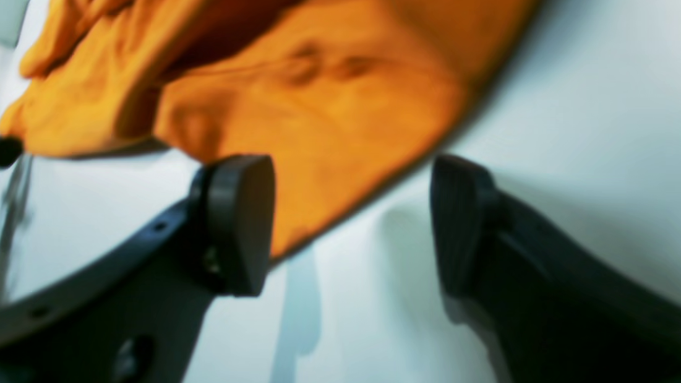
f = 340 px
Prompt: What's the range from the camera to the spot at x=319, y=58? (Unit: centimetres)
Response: ~16.0 cm

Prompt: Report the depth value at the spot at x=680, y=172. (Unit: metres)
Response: ~0.088 m

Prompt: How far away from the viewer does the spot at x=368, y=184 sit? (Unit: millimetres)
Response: ~142 mm

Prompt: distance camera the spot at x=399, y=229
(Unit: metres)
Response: ~0.133 m

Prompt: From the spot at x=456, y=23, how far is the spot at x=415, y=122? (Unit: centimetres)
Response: ~4.0 cm

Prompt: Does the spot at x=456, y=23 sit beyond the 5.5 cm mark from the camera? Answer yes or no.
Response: Yes

